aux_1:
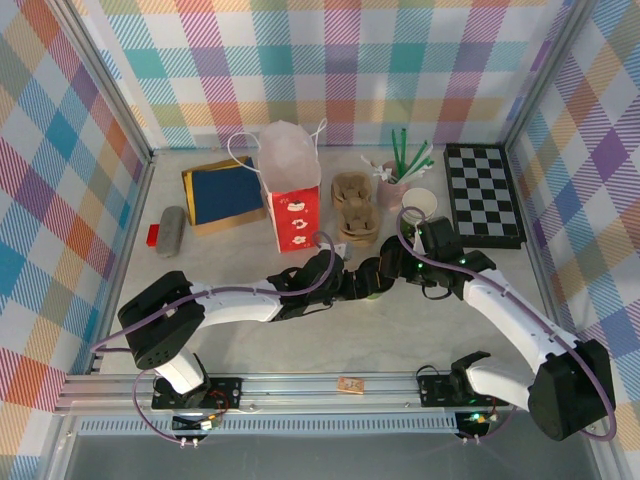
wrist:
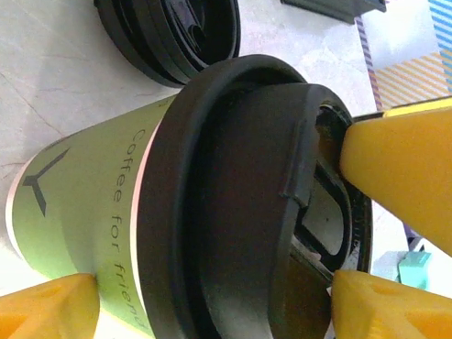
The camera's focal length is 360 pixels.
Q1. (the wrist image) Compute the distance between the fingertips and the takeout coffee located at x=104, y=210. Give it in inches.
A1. 1.4 inches

